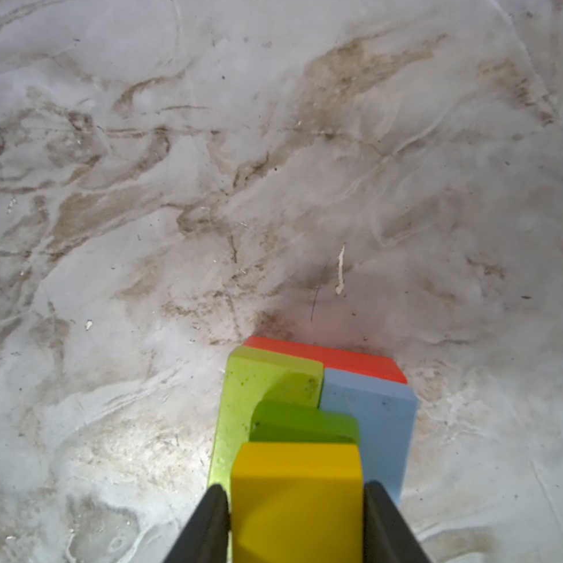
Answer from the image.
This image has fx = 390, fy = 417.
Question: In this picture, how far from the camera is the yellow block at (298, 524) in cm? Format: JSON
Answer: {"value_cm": 8.5}

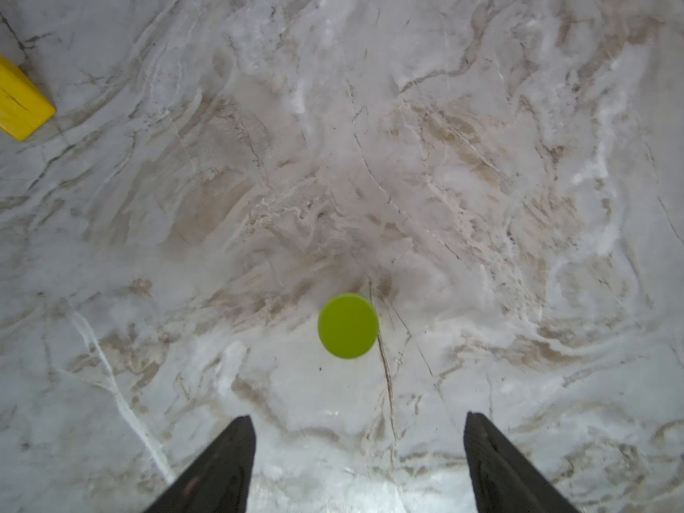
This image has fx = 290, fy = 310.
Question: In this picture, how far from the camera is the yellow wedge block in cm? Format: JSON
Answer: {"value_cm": 17.8}

